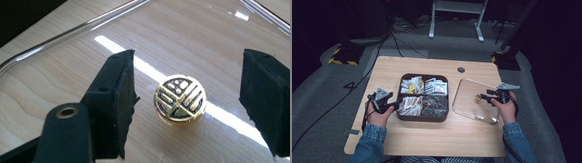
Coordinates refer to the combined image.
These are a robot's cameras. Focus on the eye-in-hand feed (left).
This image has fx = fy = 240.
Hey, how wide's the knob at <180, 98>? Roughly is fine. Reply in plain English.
Maybe 31 mm.

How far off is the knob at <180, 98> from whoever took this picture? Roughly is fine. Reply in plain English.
I'd estimate 146 mm.

